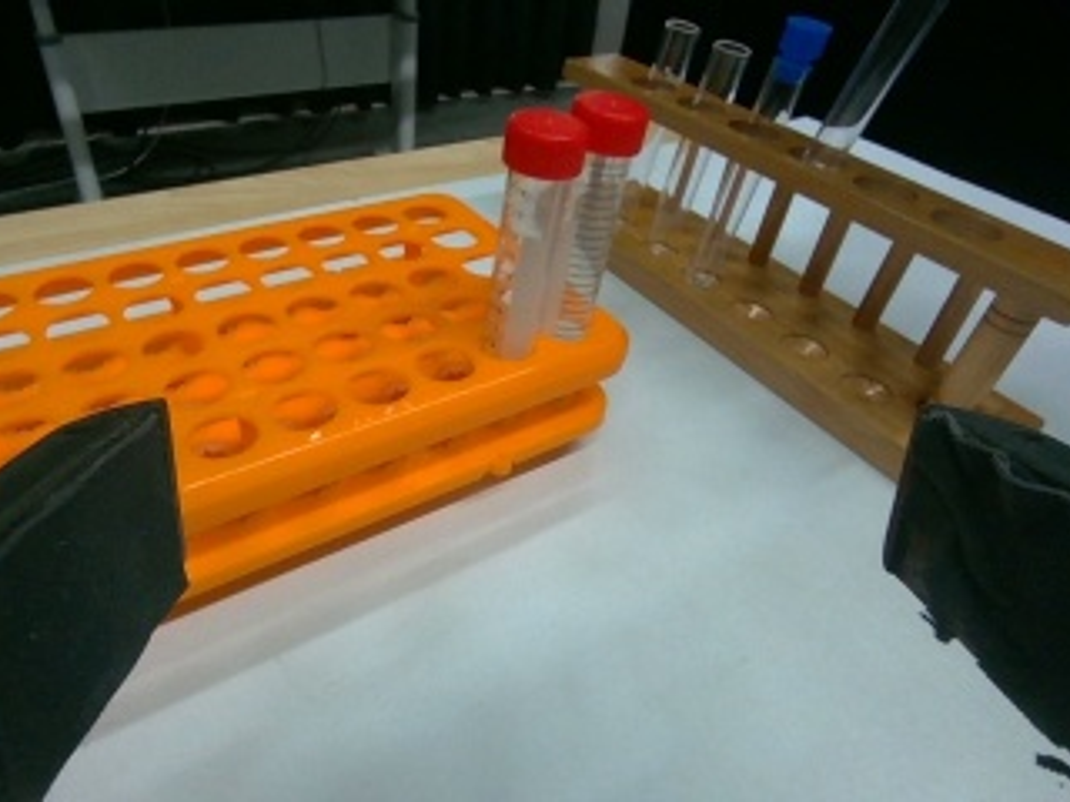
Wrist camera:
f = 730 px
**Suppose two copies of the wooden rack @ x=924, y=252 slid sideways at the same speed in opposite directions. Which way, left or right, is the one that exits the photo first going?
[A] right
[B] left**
[A]

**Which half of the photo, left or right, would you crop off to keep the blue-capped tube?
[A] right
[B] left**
[B]

